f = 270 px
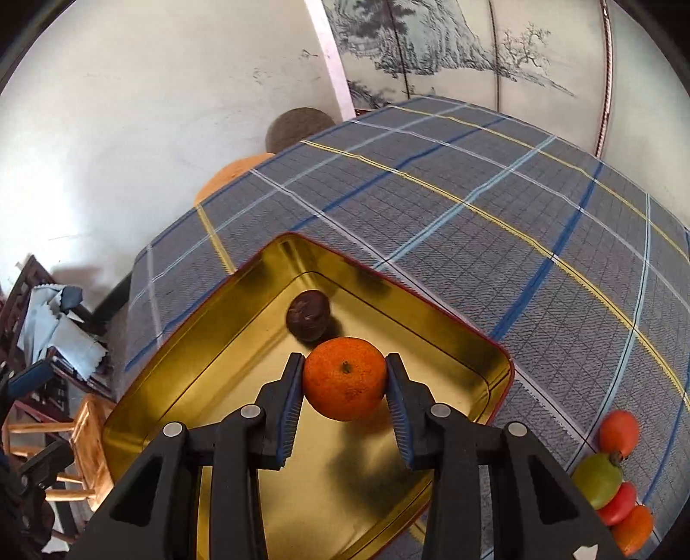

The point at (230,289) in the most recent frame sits 17.9 cm from the camera.
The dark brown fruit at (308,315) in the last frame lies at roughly 16.9 cm from the camera.
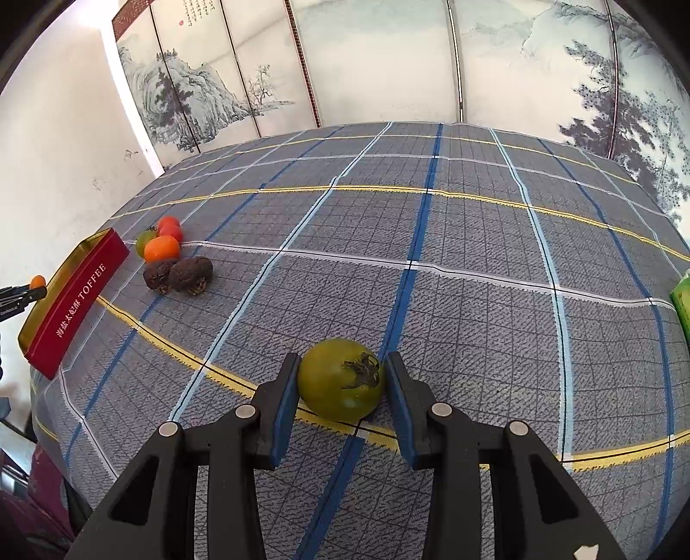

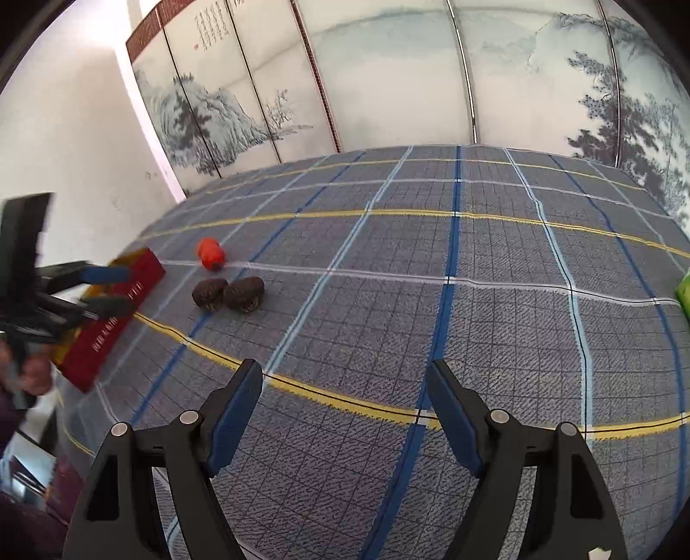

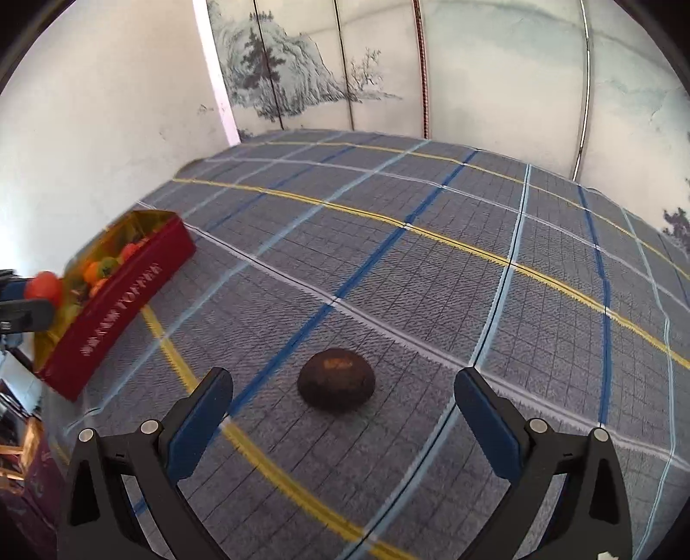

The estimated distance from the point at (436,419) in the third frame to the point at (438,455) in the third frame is 2.0 cm.
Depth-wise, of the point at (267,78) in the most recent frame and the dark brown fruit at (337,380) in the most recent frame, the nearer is the dark brown fruit at (337,380) in the most recent frame.
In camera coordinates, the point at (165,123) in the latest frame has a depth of 118.2 cm.
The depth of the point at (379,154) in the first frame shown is 33.3 cm.
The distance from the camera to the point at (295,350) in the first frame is 18.8 cm.
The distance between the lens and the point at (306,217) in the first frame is 27.9 cm.
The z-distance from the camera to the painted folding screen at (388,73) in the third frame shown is 63.1 cm.
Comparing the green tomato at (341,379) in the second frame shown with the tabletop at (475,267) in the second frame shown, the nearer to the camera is the green tomato.
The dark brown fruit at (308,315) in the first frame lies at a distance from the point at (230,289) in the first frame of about 6.3 cm.
